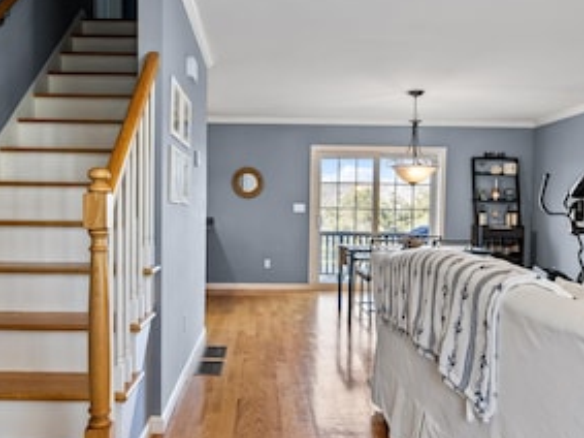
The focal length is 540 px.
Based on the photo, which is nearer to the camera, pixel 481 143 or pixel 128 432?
pixel 128 432

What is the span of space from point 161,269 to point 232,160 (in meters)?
5.02

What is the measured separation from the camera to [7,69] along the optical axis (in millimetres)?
2978

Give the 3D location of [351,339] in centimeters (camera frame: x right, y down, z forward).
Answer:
(49, 103, 460)

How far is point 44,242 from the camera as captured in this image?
2522mm

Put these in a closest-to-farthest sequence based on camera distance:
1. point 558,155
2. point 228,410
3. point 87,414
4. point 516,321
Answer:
1. point 516,321
2. point 87,414
3. point 228,410
4. point 558,155

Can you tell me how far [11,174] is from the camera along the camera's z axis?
2.88m

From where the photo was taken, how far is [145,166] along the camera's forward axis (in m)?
2.24

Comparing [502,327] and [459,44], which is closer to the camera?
[502,327]

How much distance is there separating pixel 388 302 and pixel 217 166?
511cm

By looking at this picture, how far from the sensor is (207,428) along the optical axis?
262cm

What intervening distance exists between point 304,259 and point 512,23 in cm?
444

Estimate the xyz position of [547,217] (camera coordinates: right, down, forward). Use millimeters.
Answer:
(3360, -6, 7355)

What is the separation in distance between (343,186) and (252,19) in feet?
14.0

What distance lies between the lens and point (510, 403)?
149 cm

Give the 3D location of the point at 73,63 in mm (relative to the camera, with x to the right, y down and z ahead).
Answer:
(-1541, -1085, 3678)

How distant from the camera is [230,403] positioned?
2.97m

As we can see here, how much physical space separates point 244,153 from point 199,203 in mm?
3743

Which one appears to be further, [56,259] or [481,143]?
[481,143]

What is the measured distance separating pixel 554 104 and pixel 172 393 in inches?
226

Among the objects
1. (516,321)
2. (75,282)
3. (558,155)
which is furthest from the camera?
(558,155)

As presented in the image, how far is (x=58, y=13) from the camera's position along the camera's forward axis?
376 cm

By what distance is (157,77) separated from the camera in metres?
2.50
